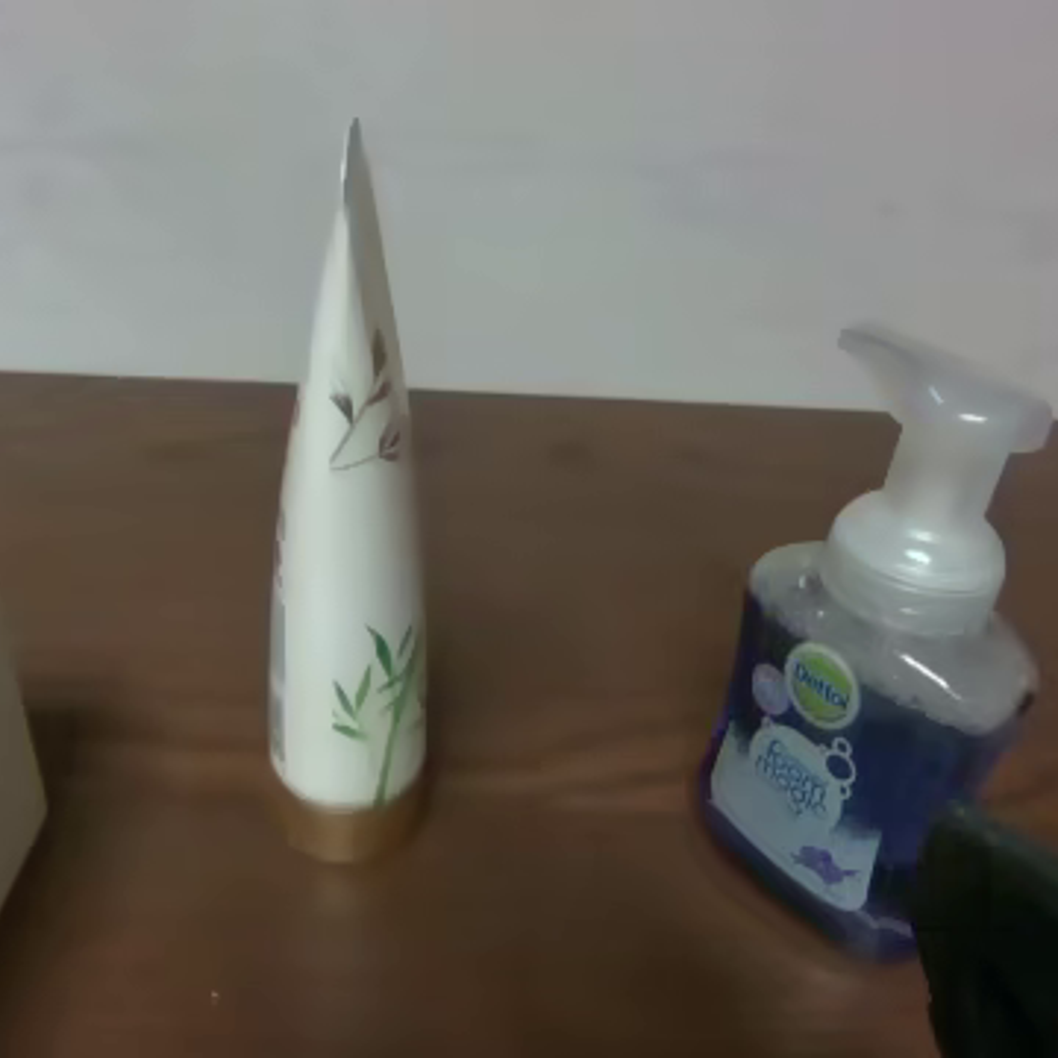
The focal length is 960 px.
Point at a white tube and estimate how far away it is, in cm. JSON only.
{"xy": [345, 559], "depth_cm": 24.6}
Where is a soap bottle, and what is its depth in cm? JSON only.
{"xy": [877, 736], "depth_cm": 24.5}
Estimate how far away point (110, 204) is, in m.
0.55
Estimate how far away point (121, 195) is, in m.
0.55
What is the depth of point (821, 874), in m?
0.27
